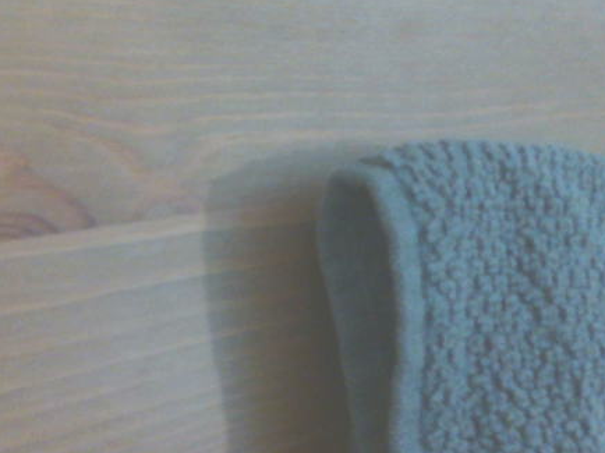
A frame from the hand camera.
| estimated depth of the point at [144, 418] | 14.4 cm |
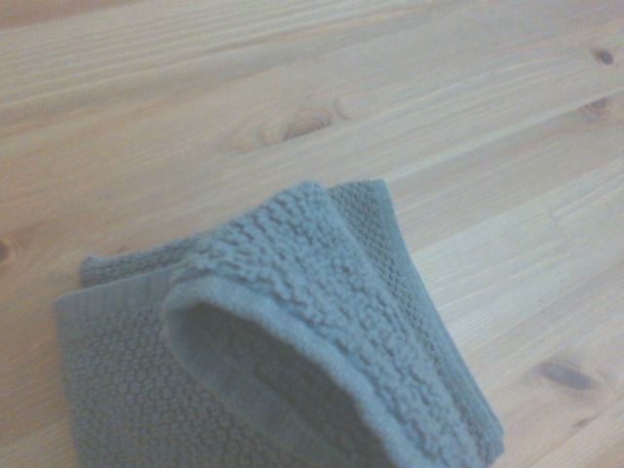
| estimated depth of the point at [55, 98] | 26.3 cm |
